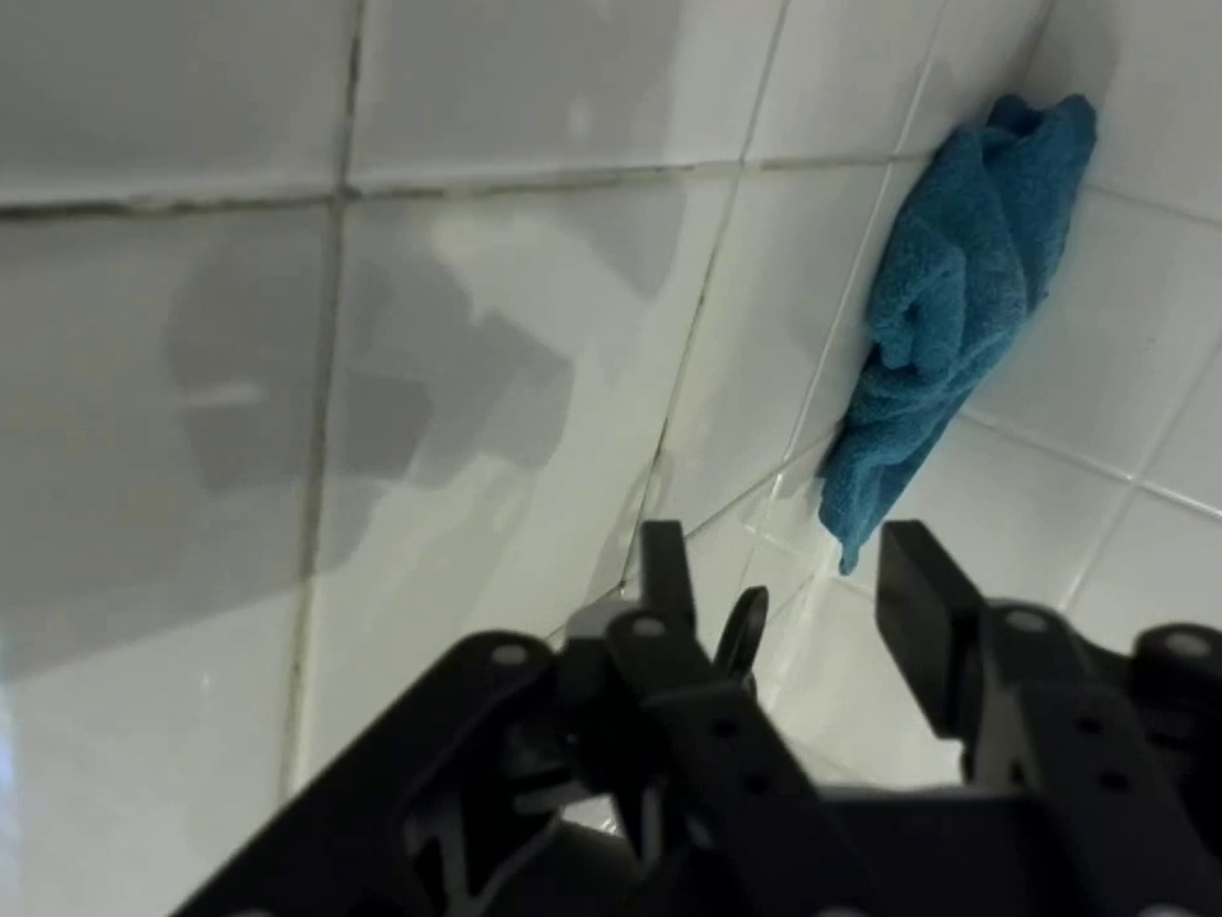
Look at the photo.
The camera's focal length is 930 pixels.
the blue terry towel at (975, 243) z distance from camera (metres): 0.335
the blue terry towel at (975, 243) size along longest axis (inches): 7.9
